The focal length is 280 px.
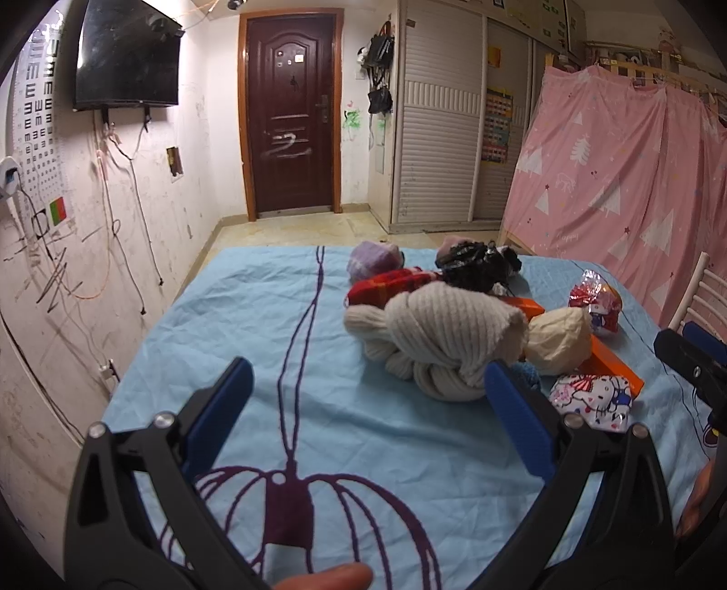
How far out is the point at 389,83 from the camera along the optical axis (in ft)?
5.29

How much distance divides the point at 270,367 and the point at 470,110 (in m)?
2.32

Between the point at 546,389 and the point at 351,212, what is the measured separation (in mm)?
2634

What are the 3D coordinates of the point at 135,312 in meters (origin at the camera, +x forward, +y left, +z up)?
(0.880, 0.985, -0.107)

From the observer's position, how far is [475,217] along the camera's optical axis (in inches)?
94.00

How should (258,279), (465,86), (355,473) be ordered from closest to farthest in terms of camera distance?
(355,473), (258,279), (465,86)

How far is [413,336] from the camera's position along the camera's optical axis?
5.82 inches

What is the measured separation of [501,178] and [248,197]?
7.666 feet

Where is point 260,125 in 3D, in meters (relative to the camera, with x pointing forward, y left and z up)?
(2.035, 0.947, 1.413)

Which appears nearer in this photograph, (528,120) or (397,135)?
(397,135)

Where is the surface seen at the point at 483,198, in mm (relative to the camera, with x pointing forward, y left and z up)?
(2293, -1044, 802)

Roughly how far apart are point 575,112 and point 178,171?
2462mm

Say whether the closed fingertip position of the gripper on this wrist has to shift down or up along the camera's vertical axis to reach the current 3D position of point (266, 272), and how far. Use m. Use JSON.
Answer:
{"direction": "up", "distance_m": 0.049}

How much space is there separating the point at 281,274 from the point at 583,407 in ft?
0.93

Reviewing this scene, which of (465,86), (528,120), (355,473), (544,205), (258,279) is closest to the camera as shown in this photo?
(355,473)

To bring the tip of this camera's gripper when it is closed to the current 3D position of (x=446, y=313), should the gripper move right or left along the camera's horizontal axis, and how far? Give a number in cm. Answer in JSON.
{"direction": "right", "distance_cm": 4.1}

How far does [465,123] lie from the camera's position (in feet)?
6.02

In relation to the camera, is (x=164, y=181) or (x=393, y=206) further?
(x=393, y=206)

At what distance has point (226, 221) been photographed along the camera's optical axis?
238.1 cm

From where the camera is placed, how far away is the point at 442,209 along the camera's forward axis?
7.306 feet

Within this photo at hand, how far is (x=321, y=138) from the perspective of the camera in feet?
7.37

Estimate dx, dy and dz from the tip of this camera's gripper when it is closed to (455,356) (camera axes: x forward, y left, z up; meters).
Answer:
(0.011, -0.047, -0.003)

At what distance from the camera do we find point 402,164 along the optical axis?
6.362 feet

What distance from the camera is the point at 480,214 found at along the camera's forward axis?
2.39m

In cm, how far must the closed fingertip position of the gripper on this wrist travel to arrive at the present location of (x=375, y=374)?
6.0

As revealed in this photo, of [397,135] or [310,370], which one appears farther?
[397,135]

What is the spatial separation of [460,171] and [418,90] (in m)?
0.75
